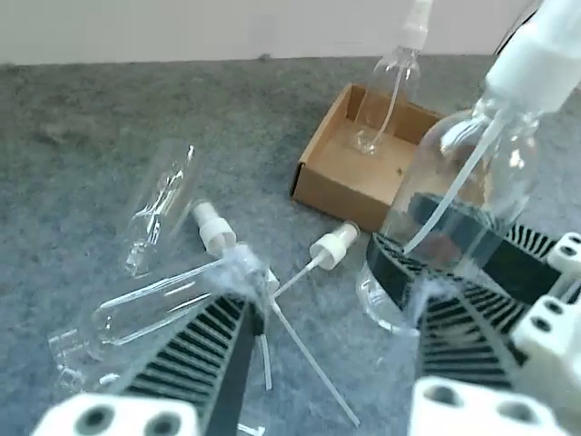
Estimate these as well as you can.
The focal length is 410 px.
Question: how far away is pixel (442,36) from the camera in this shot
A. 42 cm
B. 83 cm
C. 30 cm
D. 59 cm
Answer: D.

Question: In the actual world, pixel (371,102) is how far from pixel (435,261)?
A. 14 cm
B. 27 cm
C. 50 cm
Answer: B.

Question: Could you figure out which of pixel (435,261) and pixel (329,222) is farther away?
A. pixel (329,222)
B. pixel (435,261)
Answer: A.

